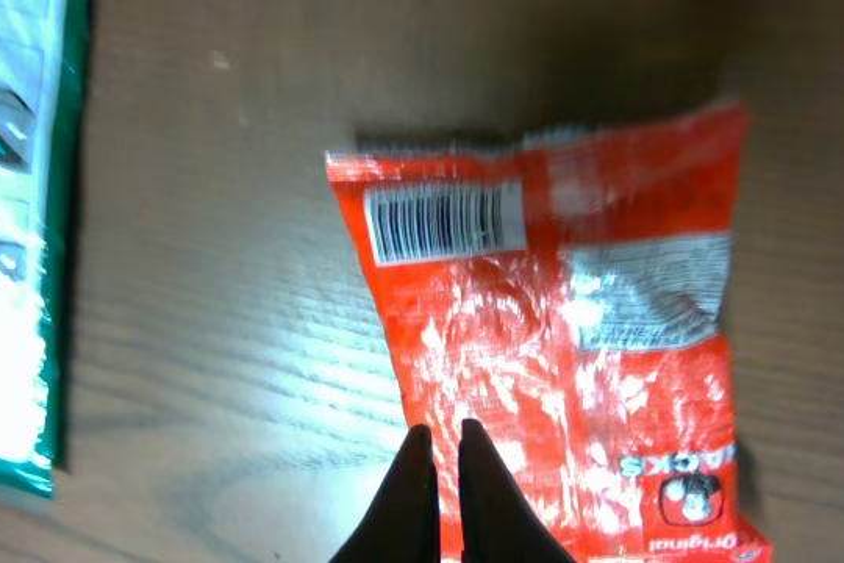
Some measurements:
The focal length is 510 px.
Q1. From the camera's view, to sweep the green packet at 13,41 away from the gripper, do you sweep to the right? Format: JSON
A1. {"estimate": "no"}

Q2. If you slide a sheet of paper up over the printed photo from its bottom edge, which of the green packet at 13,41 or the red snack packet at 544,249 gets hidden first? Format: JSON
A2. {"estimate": "the red snack packet"}

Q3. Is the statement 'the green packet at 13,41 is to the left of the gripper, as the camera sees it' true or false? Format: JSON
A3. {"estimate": "true"}

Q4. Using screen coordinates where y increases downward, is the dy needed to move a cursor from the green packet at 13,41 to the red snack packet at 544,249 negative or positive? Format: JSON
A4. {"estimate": "positive"}

